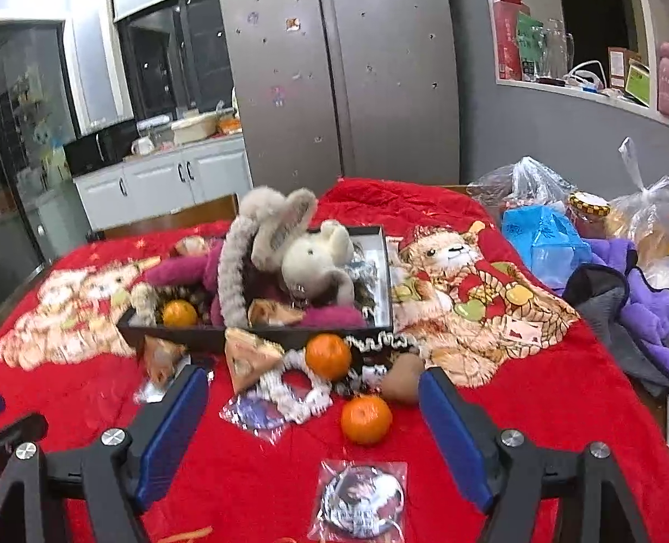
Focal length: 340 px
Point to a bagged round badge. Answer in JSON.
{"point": [362, 499]}
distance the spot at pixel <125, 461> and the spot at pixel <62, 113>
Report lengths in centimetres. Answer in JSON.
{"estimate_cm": 270.4}
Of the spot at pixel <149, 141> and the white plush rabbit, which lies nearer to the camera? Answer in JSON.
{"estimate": "white plush rabbit"}
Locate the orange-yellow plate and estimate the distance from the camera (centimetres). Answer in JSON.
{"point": null, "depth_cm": null}
